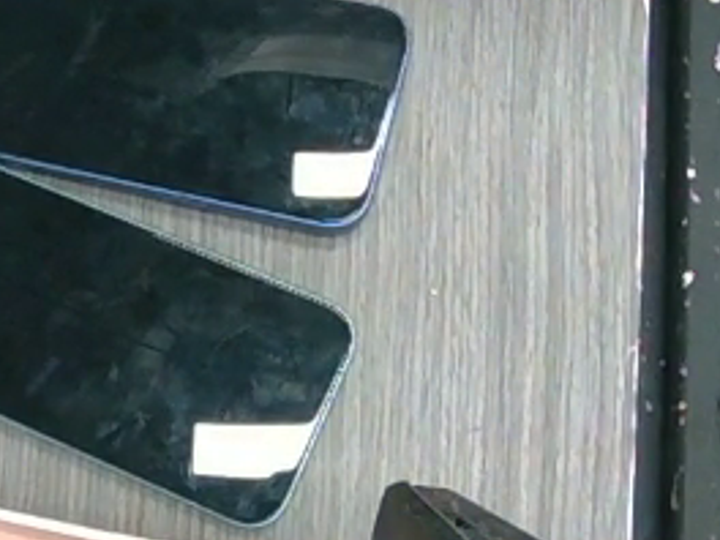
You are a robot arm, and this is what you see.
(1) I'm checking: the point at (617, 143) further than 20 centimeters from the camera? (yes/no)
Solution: Yes.
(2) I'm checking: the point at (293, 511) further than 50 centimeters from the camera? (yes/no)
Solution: No.
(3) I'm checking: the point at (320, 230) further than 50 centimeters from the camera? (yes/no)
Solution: No.
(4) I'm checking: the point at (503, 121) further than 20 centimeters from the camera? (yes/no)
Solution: Yes.
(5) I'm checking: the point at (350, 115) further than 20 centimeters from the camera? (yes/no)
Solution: Yes.
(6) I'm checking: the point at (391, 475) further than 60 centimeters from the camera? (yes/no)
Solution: No.
